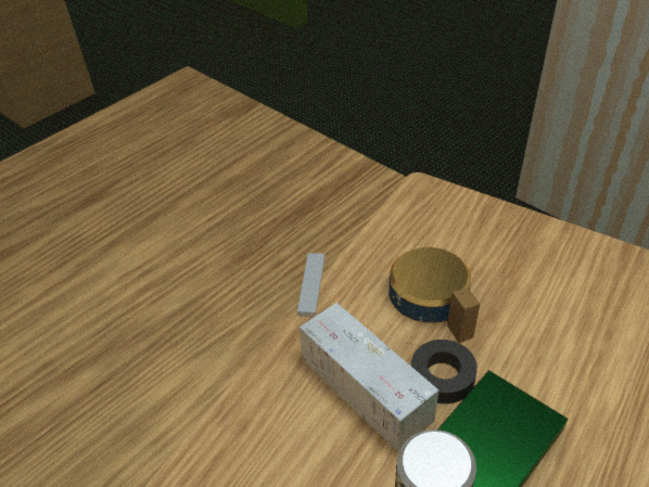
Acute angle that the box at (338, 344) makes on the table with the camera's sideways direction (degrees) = 50
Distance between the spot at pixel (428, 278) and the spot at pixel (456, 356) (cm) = 9.2
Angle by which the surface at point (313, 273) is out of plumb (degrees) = 90
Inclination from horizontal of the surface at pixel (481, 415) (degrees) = 0
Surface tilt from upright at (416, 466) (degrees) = 90
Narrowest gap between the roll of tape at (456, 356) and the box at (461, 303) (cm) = 1.4
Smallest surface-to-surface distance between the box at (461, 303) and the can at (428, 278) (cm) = 0.4
